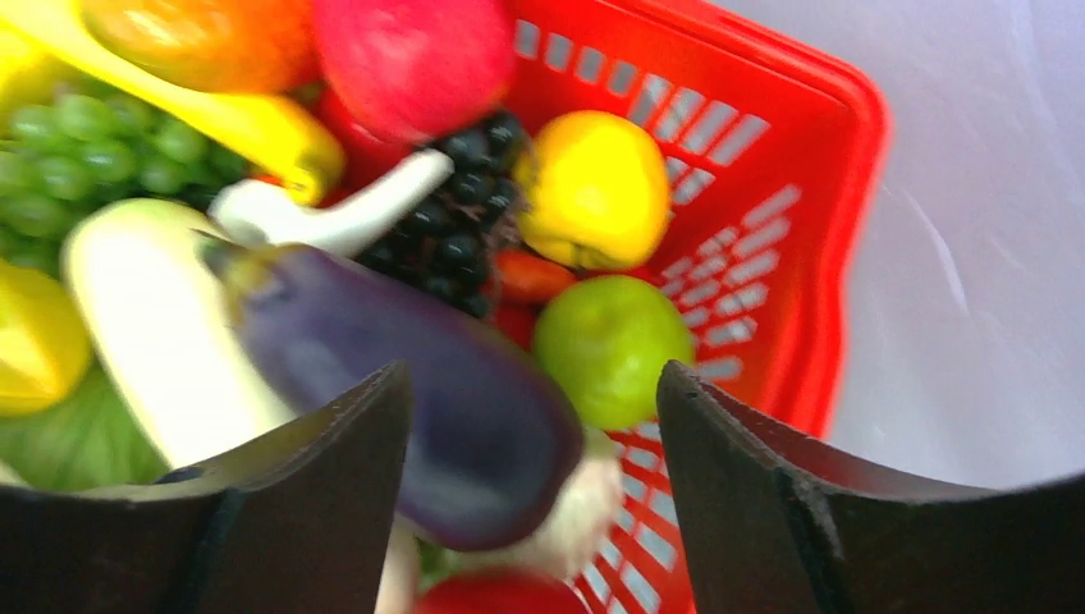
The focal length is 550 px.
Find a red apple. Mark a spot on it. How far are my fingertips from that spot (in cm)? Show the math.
Where the fingertips would meet: at (533, 371), depth ≈ 15.0 cm
Red apple: at (410, 58), depth ≈ 18.9 cm
Ahead = object depth − fingertip depth = 18.9 − 15.0 = 3.9 cm
Right of the fingertips ≈ -4.3 cm
Down from the fingertips ≈ -10.3 cm
Distance = √(ahead² + right² + down²) = √(3.9² + (-4.3)² + (-10.3)²) = 11.8 cm
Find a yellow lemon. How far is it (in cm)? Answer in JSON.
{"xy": [595, 186], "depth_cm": 24.4}
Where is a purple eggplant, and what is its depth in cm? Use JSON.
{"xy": [467, 416], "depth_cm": 17.4}
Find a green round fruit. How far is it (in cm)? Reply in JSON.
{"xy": [612, 346], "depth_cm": 23.6}
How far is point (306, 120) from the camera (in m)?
0.243
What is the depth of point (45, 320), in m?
0.191
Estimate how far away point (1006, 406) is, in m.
0.272
